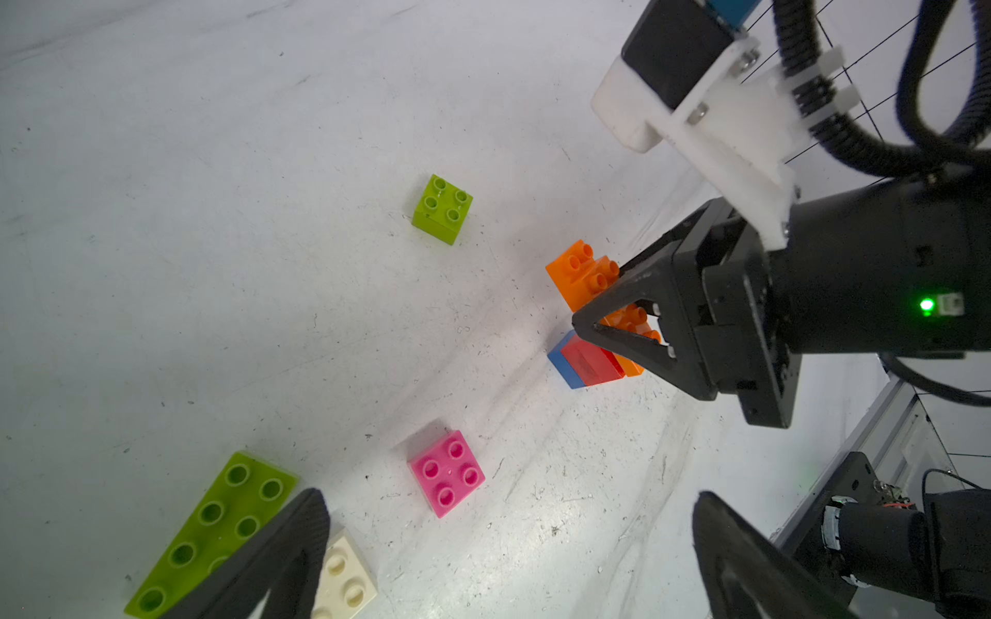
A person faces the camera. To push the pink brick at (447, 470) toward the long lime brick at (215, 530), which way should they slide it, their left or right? right
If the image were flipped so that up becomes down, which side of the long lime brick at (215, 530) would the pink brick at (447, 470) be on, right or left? right
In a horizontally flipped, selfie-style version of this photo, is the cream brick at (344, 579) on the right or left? right
